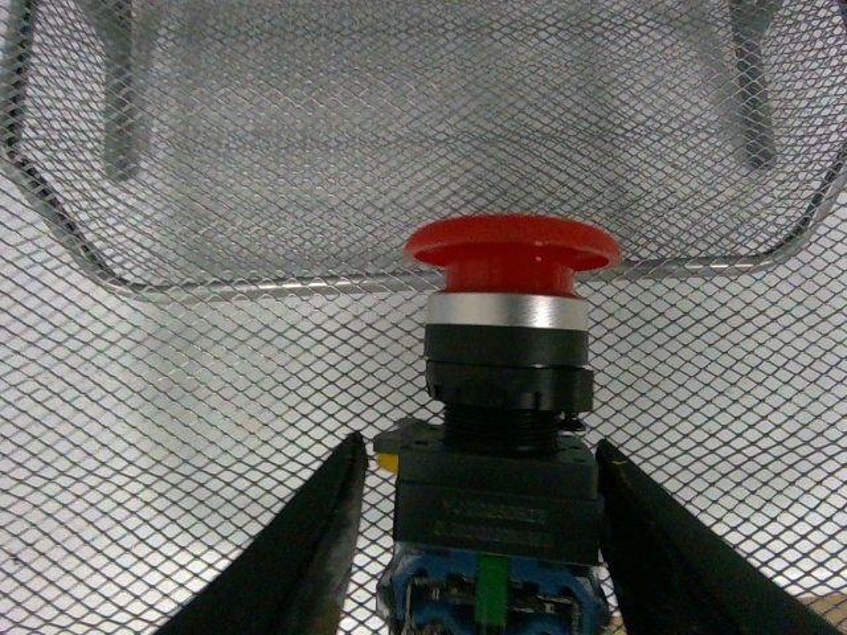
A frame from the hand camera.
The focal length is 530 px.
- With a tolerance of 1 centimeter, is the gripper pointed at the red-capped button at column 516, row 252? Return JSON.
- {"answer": false}
